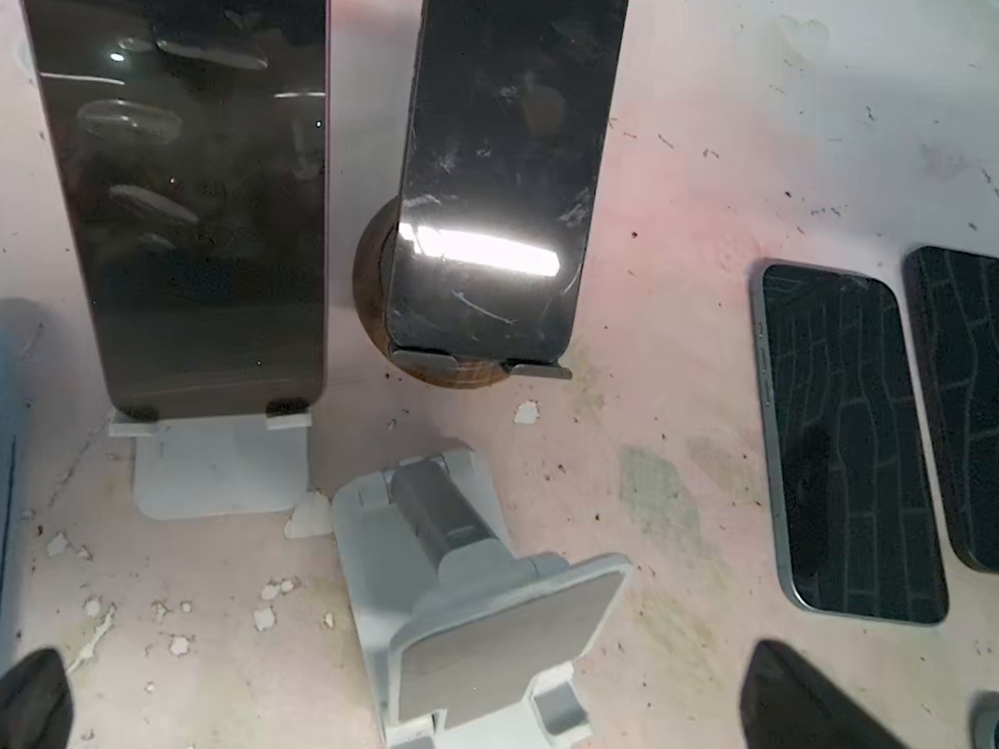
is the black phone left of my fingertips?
No
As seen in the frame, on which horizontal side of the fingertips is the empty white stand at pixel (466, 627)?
right
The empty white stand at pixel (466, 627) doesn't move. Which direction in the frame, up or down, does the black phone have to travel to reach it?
down
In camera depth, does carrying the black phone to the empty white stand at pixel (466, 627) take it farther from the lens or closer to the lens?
closer
